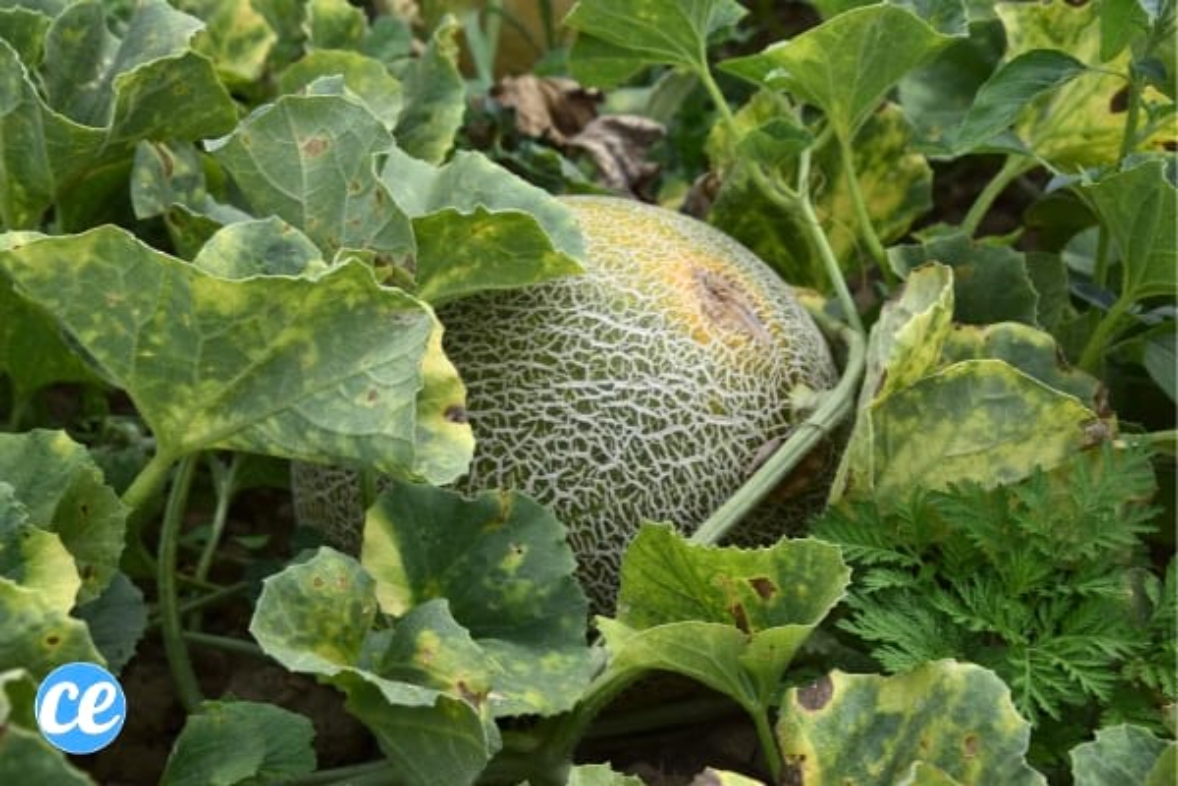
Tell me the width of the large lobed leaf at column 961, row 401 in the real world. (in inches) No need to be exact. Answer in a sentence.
The large lobed leaf at column 961, row 401 has a width of 3 in.

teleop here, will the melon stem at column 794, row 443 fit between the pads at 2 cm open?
Yes.

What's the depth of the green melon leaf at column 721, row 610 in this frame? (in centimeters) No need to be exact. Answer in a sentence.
The green melon leaf at column 721, row 610 sits 79 cm from the camera.

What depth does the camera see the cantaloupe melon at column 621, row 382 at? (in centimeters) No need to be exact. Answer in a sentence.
The cantaloupe melon at column 621, row 382 lies at roughly 87 cm from the camera.

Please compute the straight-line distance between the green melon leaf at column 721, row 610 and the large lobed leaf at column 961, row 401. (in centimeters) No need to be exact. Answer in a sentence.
The actual distance between the green melon leaf at column 721, row 610 and the large lobed leaf at column 961, row 401 is close to 11 cm.

